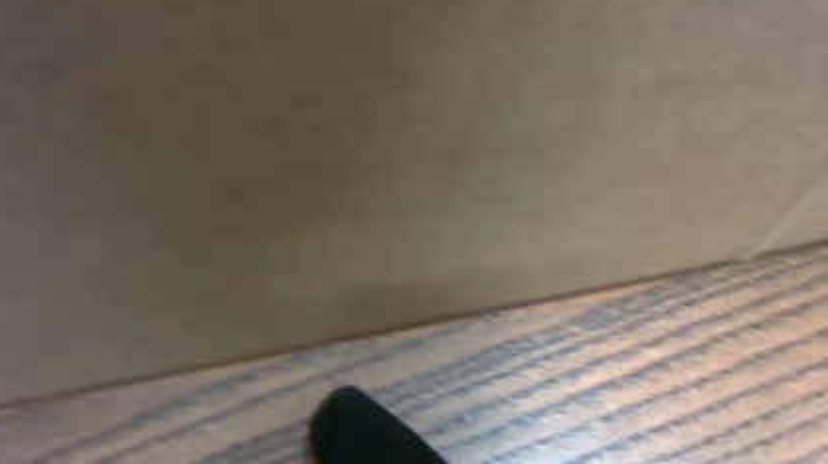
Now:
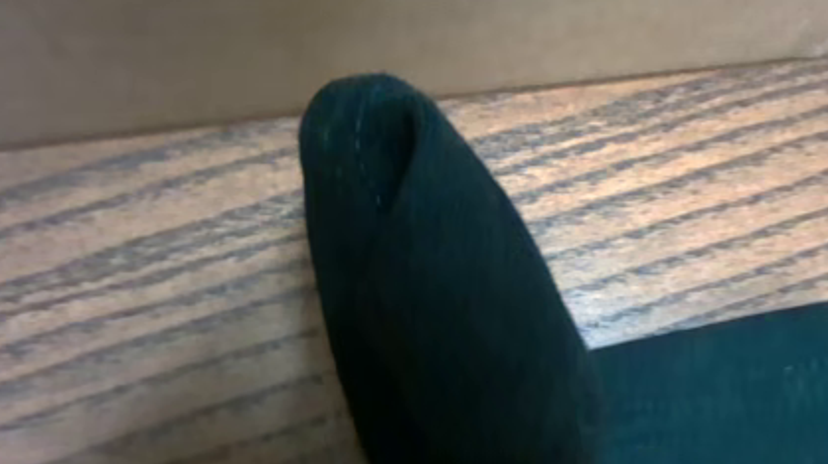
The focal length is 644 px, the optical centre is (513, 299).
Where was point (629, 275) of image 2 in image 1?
[604, 452]
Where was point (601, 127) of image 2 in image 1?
[579, 332]
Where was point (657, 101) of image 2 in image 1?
[621, 308]
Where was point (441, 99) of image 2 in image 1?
[456, 320]
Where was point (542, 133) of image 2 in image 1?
[533, 341]
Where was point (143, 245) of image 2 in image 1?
[241, 449]
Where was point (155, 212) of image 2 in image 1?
[248, 422]
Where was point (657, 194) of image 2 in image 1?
[623, 384]
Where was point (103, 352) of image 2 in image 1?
out of view
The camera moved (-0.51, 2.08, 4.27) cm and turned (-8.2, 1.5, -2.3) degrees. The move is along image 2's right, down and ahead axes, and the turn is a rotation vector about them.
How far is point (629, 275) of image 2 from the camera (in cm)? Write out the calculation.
Same point in image 1: (604, 452)
Lens distortion: small
With the camera's turn undone = (604, 452) rotated by (8.2, -1.5, 2.3) degrees = (581, 360)
Disparity in y = 360 - 275 = 85 px
Pixels from centre = 360 - 299 = 61 px
Depth = (focal length * move down - pixels from centre * move ahead) / disparity = (644 * 2.08 - 61 * 4.27) / 85 = (1339.52 - 260.47) / 85 = 1079.05 / 85 = 12.7 cm
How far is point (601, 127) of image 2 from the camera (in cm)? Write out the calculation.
Same point in image 1: (579, 332)
Lens distortion: small
With the camera's turn undone = (579, 332) rotated by (8.2, -1.5, 2.3) degrees = (563, 242)
Disparity in y = 242 - 127 = 115 px
Pixels from centre = 242 - 299 = -57 px
Depth = (focal length * move down - pixels from centre * move ahead) / disparity = (644 * 2.08 - (-57) * 4.27) / 115 = (1339.52 - (-243.39)) / 115 = 1582.91 / 115 = 13.8 cm
